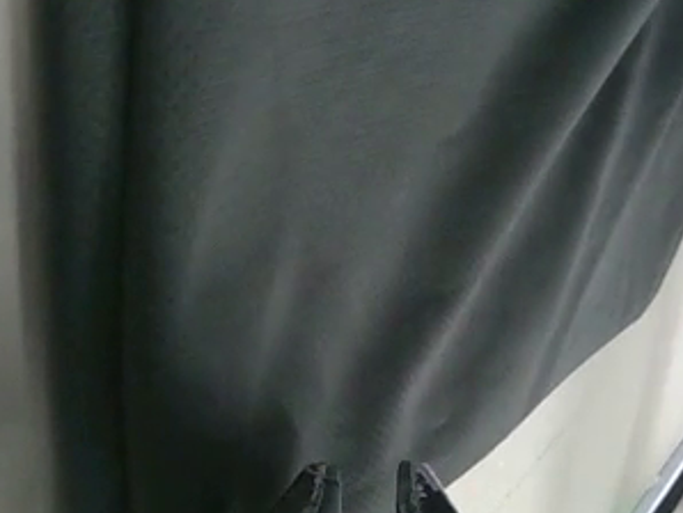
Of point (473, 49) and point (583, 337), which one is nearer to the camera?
point (473, 49)

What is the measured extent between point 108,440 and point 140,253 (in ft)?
0.101

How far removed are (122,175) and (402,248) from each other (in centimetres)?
6.6

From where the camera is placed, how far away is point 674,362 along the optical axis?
1.479ft

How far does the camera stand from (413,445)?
0.633 feet

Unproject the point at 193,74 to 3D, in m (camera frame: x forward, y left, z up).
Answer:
(0.114, 0.018, 0.022)

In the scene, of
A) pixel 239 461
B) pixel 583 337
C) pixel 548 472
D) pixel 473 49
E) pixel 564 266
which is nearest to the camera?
pixel 239 461

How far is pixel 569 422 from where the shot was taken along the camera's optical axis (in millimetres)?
334

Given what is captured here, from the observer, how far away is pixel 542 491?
0.340m

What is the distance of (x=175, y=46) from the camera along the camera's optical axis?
0.111m

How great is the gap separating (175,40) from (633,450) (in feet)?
1.313

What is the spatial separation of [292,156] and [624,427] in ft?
1.077

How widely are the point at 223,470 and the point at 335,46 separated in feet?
0.221

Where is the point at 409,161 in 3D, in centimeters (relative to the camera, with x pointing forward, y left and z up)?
(16.3, -1.2, 1.7)

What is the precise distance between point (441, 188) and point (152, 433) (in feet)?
0.249

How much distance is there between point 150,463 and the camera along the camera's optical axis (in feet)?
0.418

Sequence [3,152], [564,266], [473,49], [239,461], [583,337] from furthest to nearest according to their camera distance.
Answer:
[583,337] → [564,266] → [473,49] → [239,461] → [3,152]

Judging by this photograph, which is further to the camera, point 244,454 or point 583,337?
point 583,337

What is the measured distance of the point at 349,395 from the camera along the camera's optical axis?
0.555ft

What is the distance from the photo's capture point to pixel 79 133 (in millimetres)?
109

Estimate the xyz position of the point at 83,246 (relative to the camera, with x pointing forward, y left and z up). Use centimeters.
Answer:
(11.5, 3.3, 0.1)

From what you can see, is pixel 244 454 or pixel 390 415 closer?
pixel 244 454

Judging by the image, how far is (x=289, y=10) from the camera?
125 millimetres
